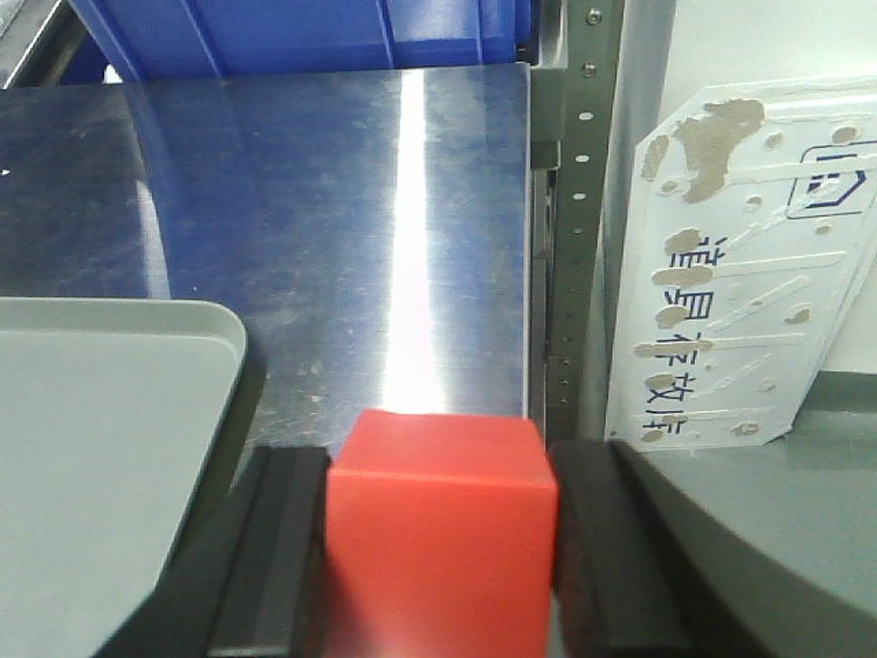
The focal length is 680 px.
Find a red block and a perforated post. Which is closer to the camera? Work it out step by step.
Red block: at (441, 521), depth ≈ 9.5 cm
Perforated post: at (583, 206), depth ≈ 72.7 cm
Depths: 9.5 < 72.7
Closer to the camera: red block
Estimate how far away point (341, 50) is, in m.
0.49
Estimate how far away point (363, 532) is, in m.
0.10
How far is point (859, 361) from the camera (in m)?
1.00
